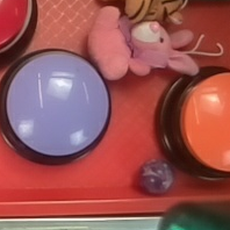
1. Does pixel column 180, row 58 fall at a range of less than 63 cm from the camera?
Yep
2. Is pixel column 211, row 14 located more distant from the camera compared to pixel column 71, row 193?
Yep
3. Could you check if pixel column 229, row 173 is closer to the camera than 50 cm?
Yep
